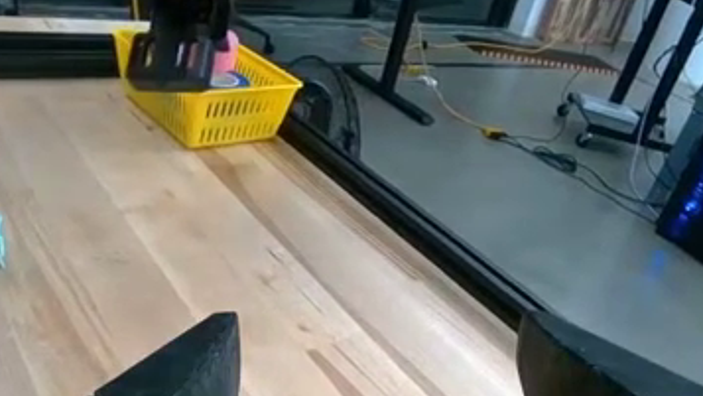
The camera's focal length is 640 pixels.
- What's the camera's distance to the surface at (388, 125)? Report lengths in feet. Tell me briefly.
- Estimated at 10.4 ft.
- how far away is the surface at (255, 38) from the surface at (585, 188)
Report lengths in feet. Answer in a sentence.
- It's about 6.7 ft.
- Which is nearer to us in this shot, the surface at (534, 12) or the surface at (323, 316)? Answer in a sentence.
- The surface at (323, 316) is in front.
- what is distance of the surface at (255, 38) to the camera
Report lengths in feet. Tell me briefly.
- Somewhere near 12.5 ft.
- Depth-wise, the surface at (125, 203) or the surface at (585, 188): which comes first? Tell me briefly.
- the surface at (125, 203)
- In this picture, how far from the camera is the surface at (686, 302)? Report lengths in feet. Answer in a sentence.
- Its depth is about 7.7 ft.
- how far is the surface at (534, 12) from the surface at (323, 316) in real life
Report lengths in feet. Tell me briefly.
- Roughly 19.3 ft in a straight line.
